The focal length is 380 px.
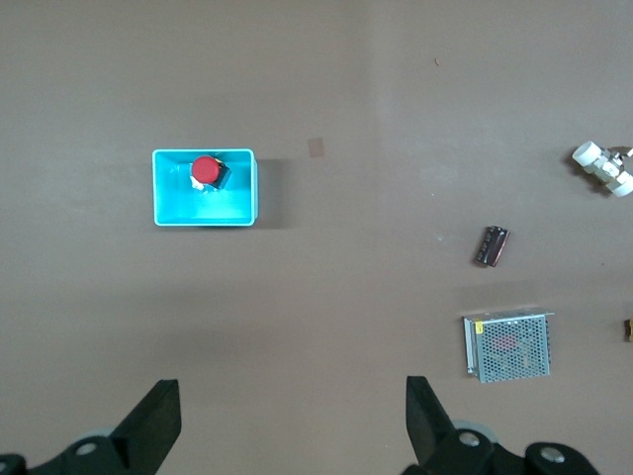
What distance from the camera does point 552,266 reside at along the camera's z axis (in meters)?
0.615

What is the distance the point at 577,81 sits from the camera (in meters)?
0.591

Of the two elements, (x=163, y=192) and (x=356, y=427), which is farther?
(x=356, y=427)

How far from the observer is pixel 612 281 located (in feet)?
2.020

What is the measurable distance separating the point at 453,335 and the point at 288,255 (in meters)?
0.301

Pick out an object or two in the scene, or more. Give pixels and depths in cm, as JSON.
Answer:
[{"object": "red button", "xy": [205, 169], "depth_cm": 53.1}, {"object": "cyan box", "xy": [203, 219], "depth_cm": 61.0}]

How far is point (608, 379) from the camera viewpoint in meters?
0.629

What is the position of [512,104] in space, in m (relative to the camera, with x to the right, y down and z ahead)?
(0.303, -0.215, 0.596)

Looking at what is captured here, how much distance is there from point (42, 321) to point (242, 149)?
0.450m

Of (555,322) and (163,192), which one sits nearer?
(163,192)

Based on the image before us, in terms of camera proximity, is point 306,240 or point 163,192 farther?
point 306,240

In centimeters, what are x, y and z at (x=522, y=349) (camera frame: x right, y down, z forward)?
(32.0, 17.0, 59.9)

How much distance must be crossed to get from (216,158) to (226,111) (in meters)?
0.085

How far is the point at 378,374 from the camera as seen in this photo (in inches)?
24.93

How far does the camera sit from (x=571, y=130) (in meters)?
0.598

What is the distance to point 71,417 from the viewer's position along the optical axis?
0.645 metres

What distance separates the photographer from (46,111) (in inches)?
23.82

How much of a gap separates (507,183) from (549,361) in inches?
11.42
